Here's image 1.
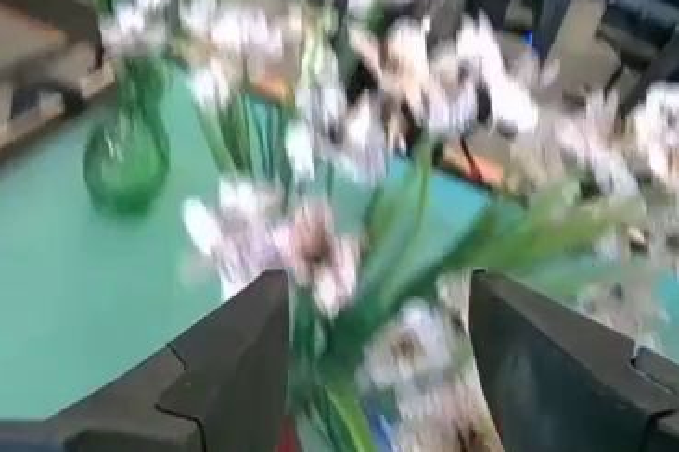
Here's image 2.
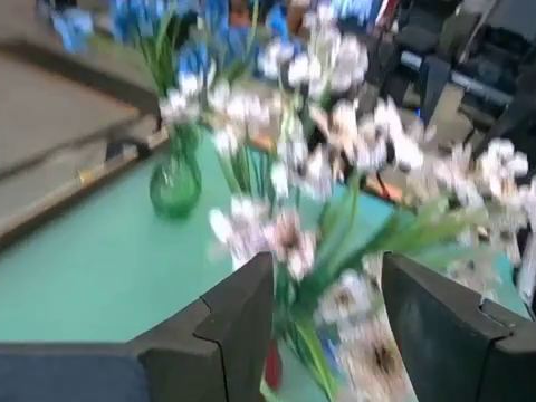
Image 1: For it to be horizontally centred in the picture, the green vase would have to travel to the right.
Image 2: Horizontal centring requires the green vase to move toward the right.
